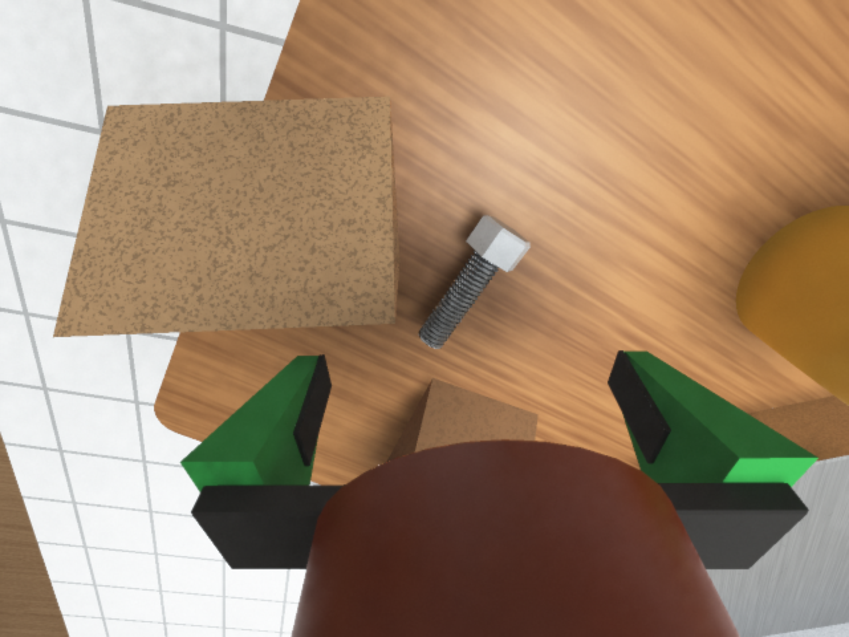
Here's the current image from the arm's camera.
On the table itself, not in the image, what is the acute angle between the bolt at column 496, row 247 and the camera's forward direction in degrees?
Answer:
roughly 35 deg
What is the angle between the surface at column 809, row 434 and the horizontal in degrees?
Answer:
roughly 90 deg
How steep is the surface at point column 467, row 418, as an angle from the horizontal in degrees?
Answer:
roughly 50 deg
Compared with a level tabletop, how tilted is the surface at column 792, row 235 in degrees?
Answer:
roughly 85 deg
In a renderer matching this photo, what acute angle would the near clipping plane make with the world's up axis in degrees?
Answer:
roughly 63 deg
